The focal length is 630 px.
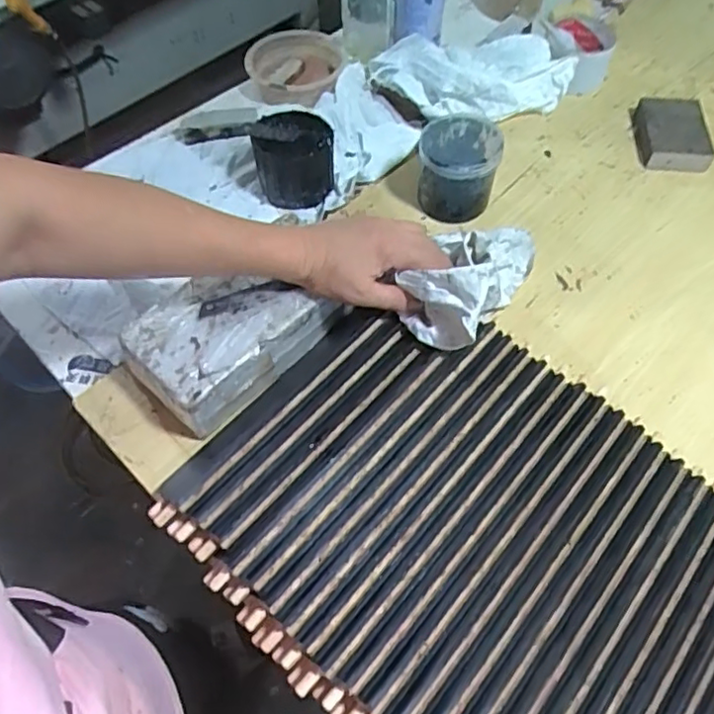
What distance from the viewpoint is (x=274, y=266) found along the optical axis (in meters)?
0.500

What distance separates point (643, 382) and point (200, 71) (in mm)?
1485

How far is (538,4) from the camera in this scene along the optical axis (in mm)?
956

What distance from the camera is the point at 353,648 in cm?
40.2

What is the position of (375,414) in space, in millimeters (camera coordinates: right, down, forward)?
(15, 46, 501)

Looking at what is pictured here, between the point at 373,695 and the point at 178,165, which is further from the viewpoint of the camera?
the point at 178,165

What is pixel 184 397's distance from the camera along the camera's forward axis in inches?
19.20

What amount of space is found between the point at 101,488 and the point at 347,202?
1.012 meters

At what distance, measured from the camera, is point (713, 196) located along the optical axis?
703 mm

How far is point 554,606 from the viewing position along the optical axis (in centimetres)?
41.6

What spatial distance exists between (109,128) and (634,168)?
3.712 feet

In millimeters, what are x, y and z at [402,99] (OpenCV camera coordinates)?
(58, -328, 797)

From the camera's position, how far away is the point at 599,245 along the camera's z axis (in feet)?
2.139

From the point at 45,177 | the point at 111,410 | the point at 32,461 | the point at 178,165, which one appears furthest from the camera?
the point at 32,461

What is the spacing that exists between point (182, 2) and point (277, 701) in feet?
4.590

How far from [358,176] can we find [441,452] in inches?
14.54

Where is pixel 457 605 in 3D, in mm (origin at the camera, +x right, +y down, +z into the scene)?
(67, 165, 416)

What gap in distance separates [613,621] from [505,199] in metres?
0.448

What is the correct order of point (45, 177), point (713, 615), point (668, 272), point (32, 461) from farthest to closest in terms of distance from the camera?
point (32, 461) > point (668, 272) > point (713, 615) > point (45, 177)

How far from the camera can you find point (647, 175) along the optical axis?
0.717m

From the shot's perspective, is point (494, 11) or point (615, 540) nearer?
point (615, 540)

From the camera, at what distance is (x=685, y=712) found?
1.255 feet

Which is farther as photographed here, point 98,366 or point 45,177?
point 98,366
